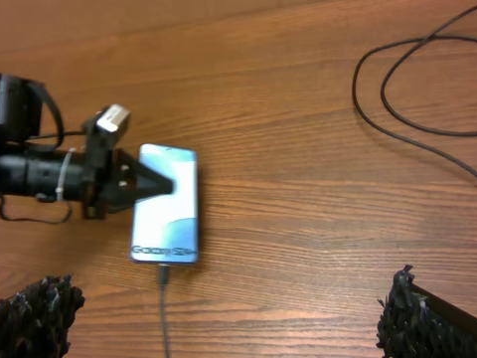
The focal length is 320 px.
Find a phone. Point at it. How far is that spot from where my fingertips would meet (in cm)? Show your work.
Where the fingertips would meet: pixel (232, 296), depth ≈ 9.5 cm
Phone: pixel (163, 243), depth ≈ 37.0 cm
Forward = object depth - fingertip depth = 37.0 - 9.5 = 27.5 cm
Right of the fingertips ≈ -7.9 cm
Down from the fingertips ≈ 4.0 cm
Distance = √(forward² + right² + down²) = √(27.5² + (-7.9)² + 4.0²) = 28.9 cm
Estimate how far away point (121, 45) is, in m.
0.71
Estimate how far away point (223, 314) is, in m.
0.38
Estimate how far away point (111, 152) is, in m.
0.36
